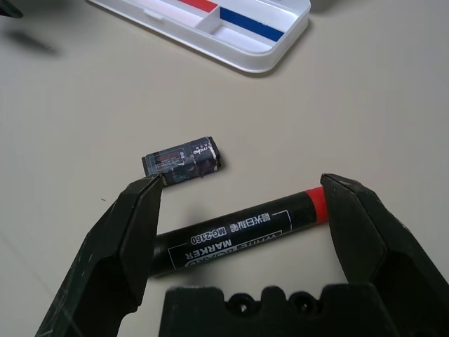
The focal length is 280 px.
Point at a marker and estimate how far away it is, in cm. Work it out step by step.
Location: (235, 235)
Endpoints: (230, 213), (241, 250)
Size in the image = sqrt((241 - 230)^2 + (250 - 213)^2) = 39 px
Actual size: about 1.8 cm
Distance = focal length * actual size / size in the image = 280 * 1.8 / 39 = 12.9 cm
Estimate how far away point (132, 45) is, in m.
0.216
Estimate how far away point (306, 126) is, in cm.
18.0
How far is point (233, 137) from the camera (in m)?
0.176
